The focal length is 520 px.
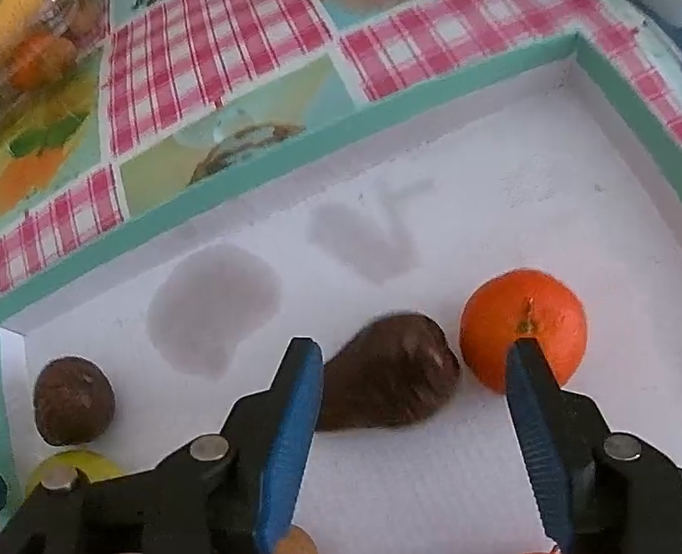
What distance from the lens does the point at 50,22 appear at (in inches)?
9.07

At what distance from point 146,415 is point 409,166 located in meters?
0.145

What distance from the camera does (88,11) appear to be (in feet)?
0.867

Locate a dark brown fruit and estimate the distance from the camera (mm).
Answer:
[391, 382], 147 mm

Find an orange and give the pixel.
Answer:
[522, 325]

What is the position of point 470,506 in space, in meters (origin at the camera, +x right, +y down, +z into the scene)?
(0.040, 0.076, 0.152)

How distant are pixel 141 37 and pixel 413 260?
0.729 ft

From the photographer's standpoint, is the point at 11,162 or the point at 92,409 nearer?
the point at 92,409

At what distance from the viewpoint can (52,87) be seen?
0.281m

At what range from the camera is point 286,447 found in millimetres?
89

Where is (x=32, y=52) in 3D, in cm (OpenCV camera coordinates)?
(-18.4, -12.1, 23.7)

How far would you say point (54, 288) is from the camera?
202 mm

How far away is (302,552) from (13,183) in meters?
0.250

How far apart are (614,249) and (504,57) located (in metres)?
0.082

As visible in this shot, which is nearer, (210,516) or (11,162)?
(210,516)

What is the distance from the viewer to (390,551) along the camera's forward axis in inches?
6.04

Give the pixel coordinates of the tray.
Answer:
(328, 140)

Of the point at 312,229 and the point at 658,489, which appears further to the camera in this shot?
the point at 312,229

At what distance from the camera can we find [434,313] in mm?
175

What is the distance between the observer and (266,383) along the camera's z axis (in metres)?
0.183
